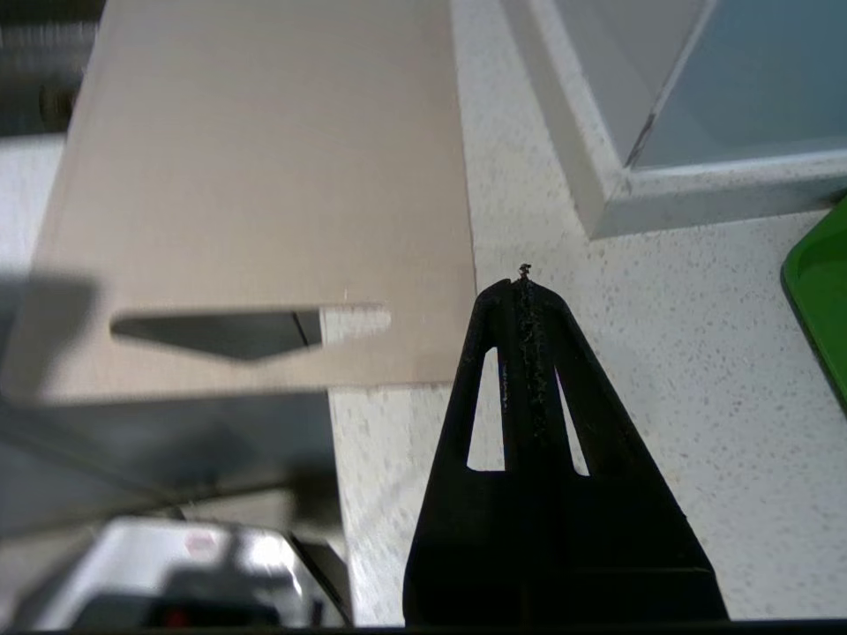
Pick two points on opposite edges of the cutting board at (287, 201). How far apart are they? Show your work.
Real size ≈ 24.9 cm
Edges: (49, 201), (466, 201)
Size in the image = 466 - 49 = 417 px
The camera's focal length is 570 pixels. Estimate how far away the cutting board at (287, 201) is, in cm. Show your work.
Depth = focal length · real size / size in the image = 570 · 24.9 / 417 = 34.0 cm
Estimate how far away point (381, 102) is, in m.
0.39
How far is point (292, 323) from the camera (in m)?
0.33
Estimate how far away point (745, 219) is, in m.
0.37
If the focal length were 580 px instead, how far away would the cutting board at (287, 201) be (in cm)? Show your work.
Depth = focal length · real size / size in the image = 580 · 24.9 / 417 = 34.6 cm
